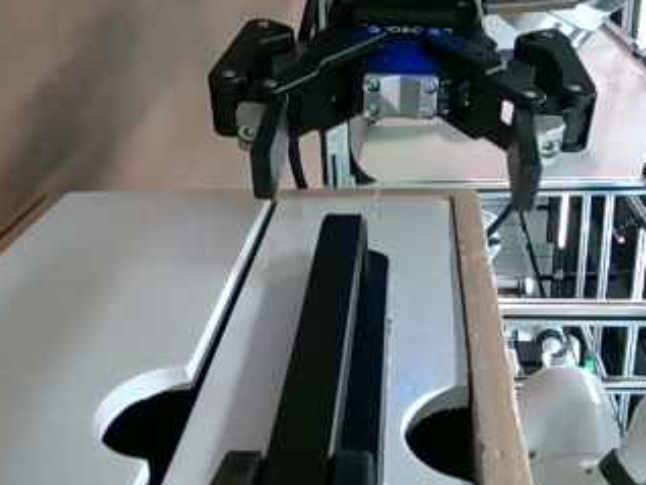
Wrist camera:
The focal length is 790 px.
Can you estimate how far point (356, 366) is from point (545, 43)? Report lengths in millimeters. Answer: 215 mm
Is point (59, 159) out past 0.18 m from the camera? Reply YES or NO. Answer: YES
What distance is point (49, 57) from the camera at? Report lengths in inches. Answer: 15.3 in
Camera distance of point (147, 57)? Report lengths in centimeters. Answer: 52.6 cm
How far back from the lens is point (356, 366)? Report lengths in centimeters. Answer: 22.3 cm
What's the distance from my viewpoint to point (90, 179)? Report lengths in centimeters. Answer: 43.9 cm
